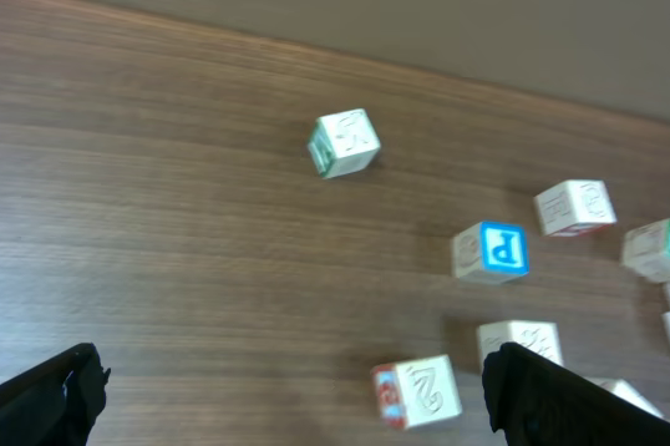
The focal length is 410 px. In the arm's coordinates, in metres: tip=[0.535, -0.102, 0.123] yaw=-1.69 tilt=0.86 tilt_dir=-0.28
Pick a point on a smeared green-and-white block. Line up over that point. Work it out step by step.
Smeared green-and-white block: pixel (345, 142)
Spot straight below the gripper: (252, 379)
Error right in the image ≈ 0.045 m
Error up in the image ≈ 0.133 m
Image right, in the arm's axes = (cos(yaw), sin(yaw)) = (cos(-1.69), sin(-1.69)) = (-0.119, -0.993)
Image up, in the arm's axes = (-sin(yaw), cos(yaw)) = (0.993, -0.119)
Move = error right · image right + error up · image up = 0.045 · (-0.119, -0.993) + 0.133 · (0.993, -0.119) = (0.127, -0.061) m
Target = tip + move = (0.535, -0.102) + (0.127, -0.061) = (0.662, -0.163) m
Distance to move = √(0.127² + (-0.061)²) = 0.141 m
Lined up to begin with (within 0.02 m)? 0.141 ≥ 0.02, so no
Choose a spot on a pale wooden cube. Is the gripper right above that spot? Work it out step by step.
Pale wooden cube: pixel (575, 208)
Spot straight below the gripper: (252, 379)
Error right in the image ≈ 0.201 m
Error up in the image ≈ 0.106 m
Image right, in the arm's axes = (cos(yaw), sin(yaw)) = (cos(-1.69), sin(-1.69)) = (-0.119, -0.993)
Image up, in the arm's axes = (-sin(yaw), cos(yaw)) = (0.993, -0.119)
Move = error right · image right + error up · image up = 0.201 · (-0.119, -0.993) + 0.106 · (0.993, -0.119) = (0.081, -0.212) m
Target = tip + move = (0.535, -0.102) + (0.081, -0.212) = (0.616, -0.314) m
Distance to move = √(0.081² + (-0.212)²) = 0.227 m
Lined up (within 0.02 m)? 0.227 ≥ 0.02, so no
